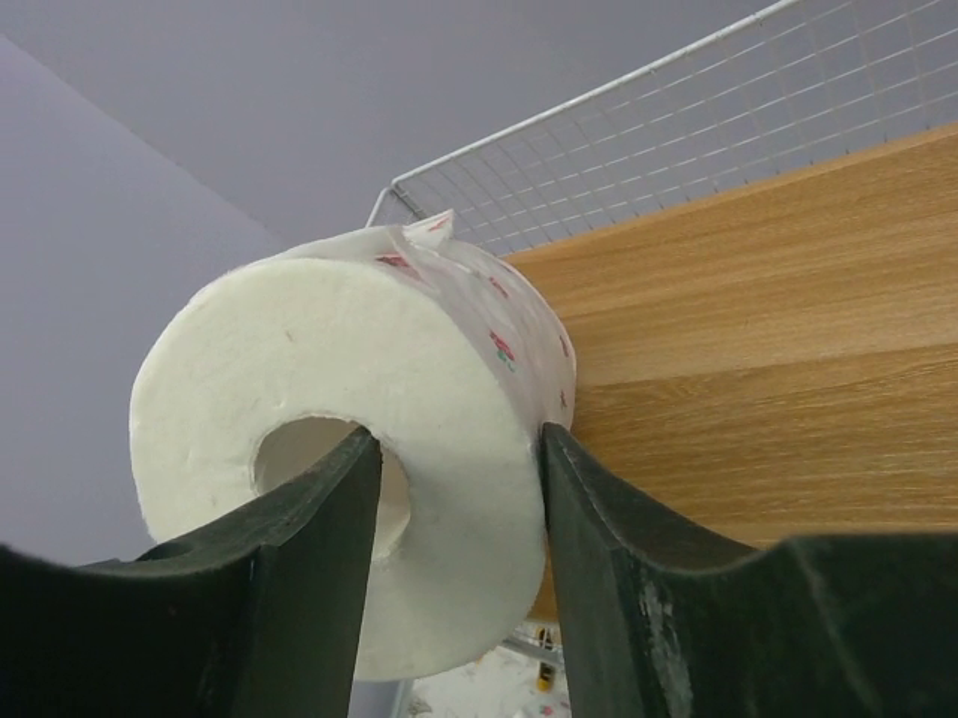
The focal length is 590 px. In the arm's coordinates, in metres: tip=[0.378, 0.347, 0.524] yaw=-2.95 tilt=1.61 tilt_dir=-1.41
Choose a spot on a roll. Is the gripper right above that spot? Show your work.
Roll: at (400, 332)
Spot straight below the gripper: (458, 439)
Offset right in the picture ≈ 0.006 m (measured parallel to the ground, though from here the point appears left of the landing spot)
Offset up in the picture ≈ 0.011 m
Picture right, in the arm's axes = (cos(yaw), sin(yaw)) = (cos(-2.95), sin(-2.95)) = (-0.982, -0.190)
Picture up, in the arm's axes = (-sin(yaw), cos(yaw)) = (0.190, -0.982)
Move = offset right · picture right + offset up · picture up = 0.006 · (-0.982, -0.190) + 0.011 · (0.190, -0.982) = (-0.004, -0.012) m
Goal = tip + move = (0.378, 0.347) + (-0.004, -0.012) = (0.374, 0.335) m
Length of the move = √((-0.004)² + (-0.012)²) = 0.013 m
Lined up (within 0.02 m)? 0.013 < 0.02, so yes
